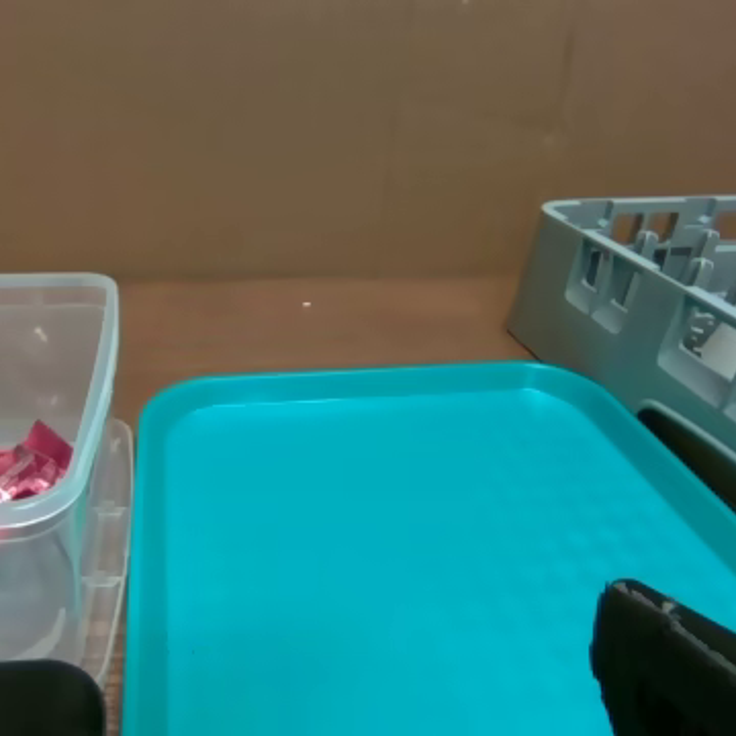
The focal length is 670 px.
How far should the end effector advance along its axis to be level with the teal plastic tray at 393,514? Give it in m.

roughly 0.213 metres

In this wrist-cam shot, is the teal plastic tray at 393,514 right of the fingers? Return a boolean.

true

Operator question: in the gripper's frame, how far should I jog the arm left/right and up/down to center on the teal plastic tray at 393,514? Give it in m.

right 0.061 metres / down 0.152 metres

